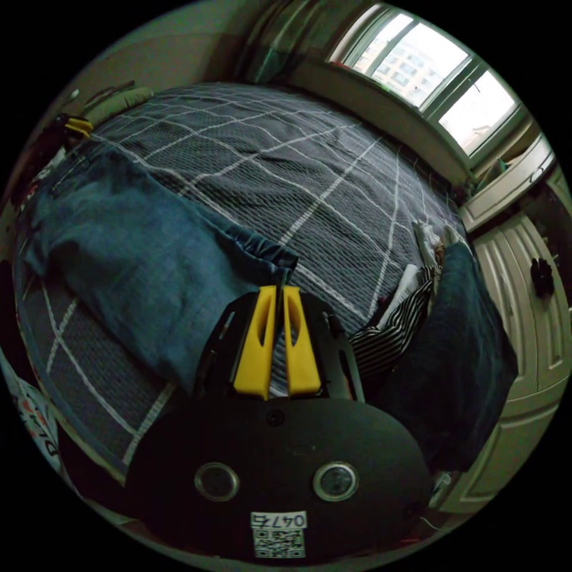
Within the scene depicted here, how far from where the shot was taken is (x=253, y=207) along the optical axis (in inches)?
13.02

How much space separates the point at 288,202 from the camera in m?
0.37

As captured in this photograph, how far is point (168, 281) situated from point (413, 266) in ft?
1.85

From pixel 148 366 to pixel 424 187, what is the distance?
5.717ft

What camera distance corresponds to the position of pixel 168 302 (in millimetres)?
213

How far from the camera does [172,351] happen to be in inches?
7.75

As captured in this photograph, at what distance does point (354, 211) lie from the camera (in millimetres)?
432

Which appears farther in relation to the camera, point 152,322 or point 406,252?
point 406,252

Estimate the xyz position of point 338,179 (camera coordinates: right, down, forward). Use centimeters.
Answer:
(17.0, -37.7, 47.7)

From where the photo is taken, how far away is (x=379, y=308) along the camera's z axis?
33.1cm

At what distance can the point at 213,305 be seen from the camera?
0.790 feet

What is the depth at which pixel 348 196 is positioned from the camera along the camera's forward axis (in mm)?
454

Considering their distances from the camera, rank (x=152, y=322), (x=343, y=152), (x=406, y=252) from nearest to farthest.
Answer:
(x=152, y=322) < (x=406, y=252) < (x=343, y=152)

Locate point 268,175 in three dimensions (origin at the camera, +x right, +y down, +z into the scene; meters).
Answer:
(-0.052, -0.306, 0.381)

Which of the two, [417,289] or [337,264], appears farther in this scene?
[337,264]

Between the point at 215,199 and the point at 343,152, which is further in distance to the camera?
the point at 343,152

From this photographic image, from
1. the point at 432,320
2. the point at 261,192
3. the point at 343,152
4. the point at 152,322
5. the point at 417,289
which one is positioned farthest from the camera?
the point at 343,152

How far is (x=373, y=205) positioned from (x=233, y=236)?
0.48 m

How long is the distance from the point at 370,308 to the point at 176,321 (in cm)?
36.7

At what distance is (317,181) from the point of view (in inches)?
17.11

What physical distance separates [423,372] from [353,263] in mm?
280

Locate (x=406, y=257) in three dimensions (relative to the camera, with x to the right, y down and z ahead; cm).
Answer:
(36.6, -10.4, 44.0)

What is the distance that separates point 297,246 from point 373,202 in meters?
0.39
